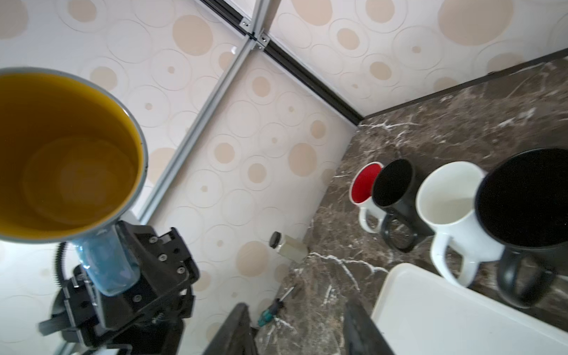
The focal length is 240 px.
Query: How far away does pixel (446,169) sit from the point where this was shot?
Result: About 28.8 cm.
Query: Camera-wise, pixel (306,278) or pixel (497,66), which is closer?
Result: It's pixel (497,66).
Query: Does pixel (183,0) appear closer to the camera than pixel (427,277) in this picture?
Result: Nope
